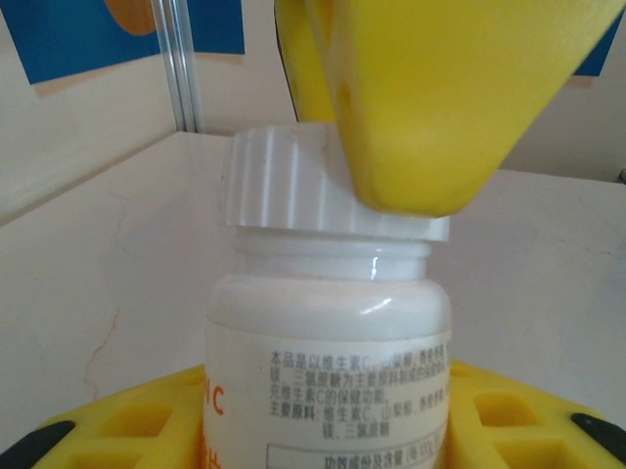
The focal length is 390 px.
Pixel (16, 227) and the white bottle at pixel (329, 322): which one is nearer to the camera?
The white bottle at pixel (329, 322).
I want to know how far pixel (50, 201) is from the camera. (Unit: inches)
18.4 in.
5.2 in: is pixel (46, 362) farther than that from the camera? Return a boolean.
True
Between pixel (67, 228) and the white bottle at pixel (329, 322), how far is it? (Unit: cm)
45.9 cm.
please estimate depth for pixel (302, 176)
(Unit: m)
0.053 m.
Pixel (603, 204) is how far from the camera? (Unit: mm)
469 mm.
